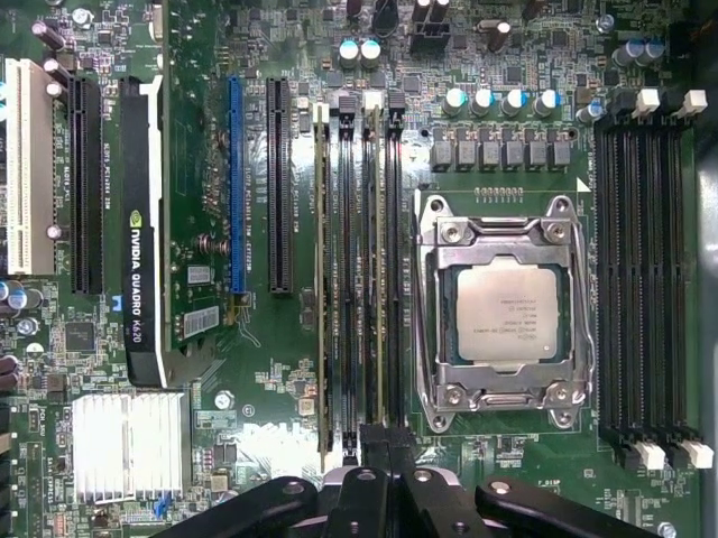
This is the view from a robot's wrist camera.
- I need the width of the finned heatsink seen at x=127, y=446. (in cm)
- Approximately 4.3 centimeters.
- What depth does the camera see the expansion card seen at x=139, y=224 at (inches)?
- Approximately 4.8 inches.
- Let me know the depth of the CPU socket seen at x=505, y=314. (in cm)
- Approximately 18.8 centimeters.
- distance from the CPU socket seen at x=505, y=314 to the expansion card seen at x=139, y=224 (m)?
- Approximately 0.142 meters.
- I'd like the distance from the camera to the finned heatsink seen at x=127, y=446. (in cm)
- Approximately 18.0 centimeters.
